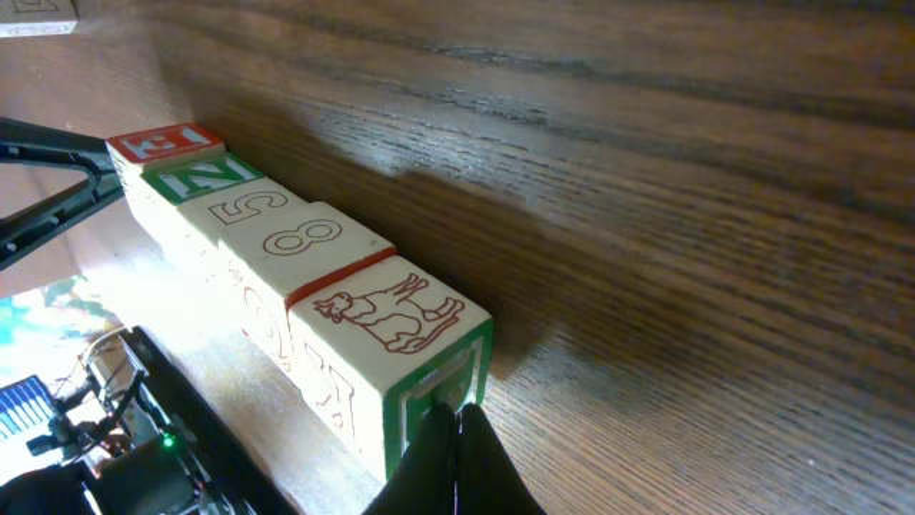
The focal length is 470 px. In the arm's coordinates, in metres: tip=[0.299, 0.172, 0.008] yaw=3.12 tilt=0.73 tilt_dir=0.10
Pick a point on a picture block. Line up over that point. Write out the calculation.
Picture block: pixel (392, 335)
Spot straight below the gripper: (505, 380)
Gap right in the image ≈ -0.010 m
Gap up in the image ≈ 0.021 m
Image right, in the arm's axes = (cos(yaw), sin(yaw)) = (cos(3.12), sin(3.12)) = (-1.000, 0.022)
Image up, in the arm's axes = (-sin(yaw), cos(yaw)) = (-0.022, -1.000)
Move = gap right × image right + gap up × image up = -0.010 × (-1.000, 0.022) + 0.021 × (-0.022, -1.000) = (0.010, -0.021) m
New position = tip + move = (0.299, 0.172) + (0.010, -0.021) = (0.309, 0.151) m
Distance to move = √(0.010² + (-0.021)²) = 0.023 m
Lined up already (within 0.02 m)? 0.023 ≥ 0.02, so no
